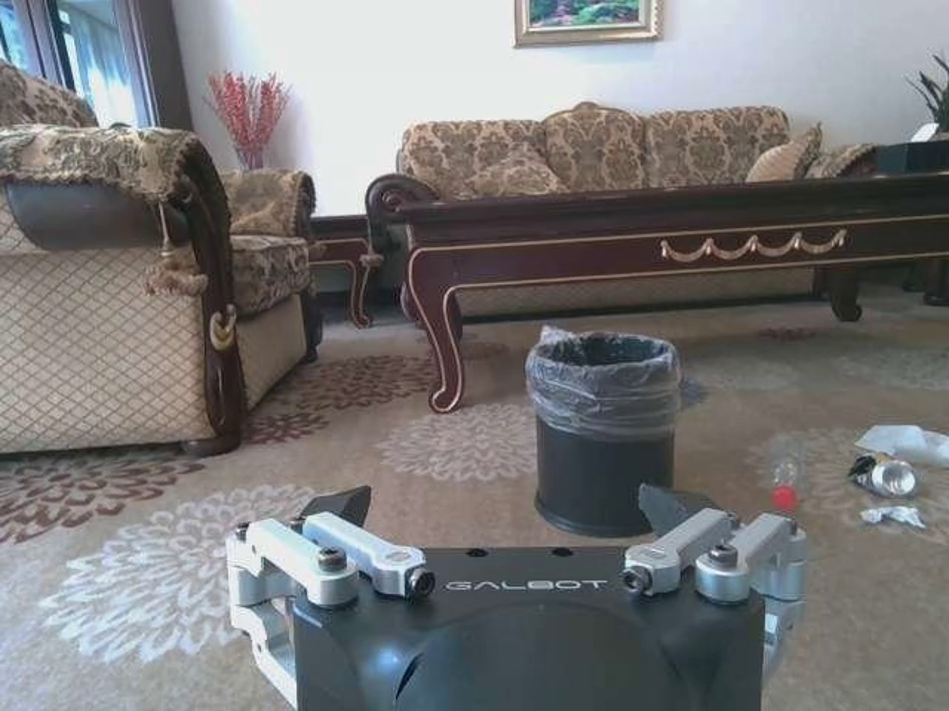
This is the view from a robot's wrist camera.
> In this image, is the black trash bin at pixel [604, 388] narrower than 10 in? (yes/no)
yes
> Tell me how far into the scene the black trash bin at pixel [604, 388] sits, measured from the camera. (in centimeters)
80.8 cm
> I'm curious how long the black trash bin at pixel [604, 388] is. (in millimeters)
340 mm
